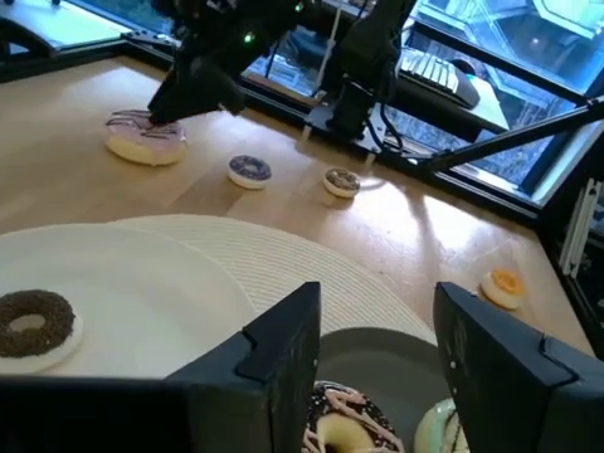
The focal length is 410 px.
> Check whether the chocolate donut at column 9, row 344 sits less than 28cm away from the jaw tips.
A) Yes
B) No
A) Yes
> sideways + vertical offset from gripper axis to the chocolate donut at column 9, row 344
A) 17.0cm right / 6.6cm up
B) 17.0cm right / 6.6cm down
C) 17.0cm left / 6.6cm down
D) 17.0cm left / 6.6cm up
C) 17.0cm left / 6.6cm down
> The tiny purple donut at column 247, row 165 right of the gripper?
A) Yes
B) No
B) No
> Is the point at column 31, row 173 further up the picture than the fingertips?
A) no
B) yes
B) yes
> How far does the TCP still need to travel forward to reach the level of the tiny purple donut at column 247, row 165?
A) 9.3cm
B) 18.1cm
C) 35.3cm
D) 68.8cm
C) 35.3cm
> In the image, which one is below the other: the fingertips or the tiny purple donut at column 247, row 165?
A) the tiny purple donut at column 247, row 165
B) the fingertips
B) the fingertips
